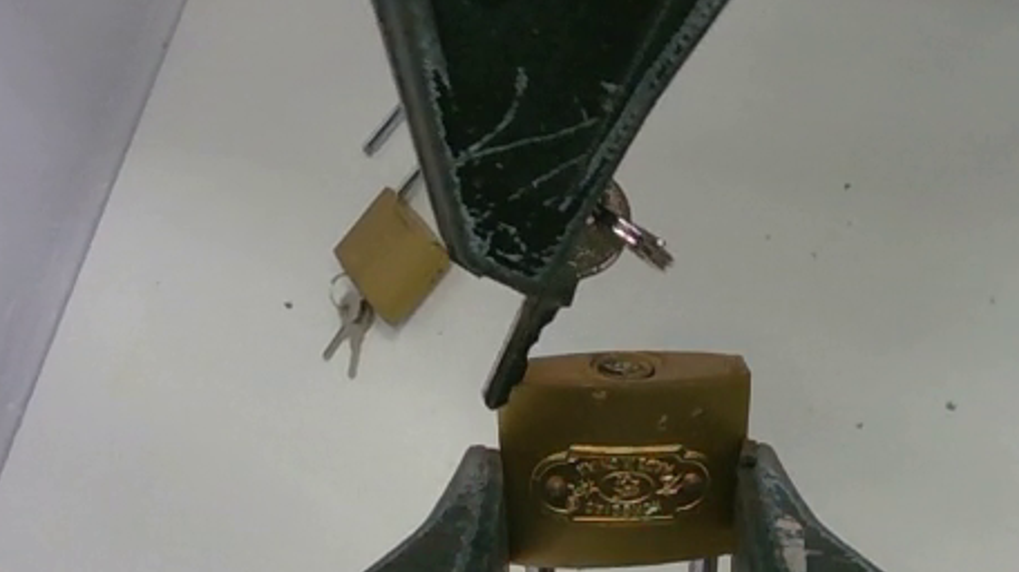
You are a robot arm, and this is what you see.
The brass padlock at <617, 423> is roughly 3.4 centimeters across.
The brass padlock at <617, 423> appears at a camera distance of 13.8 centimeters.
In camera coordinates, the silver key at <354, 311> has a depth of 55.2 centimeters.
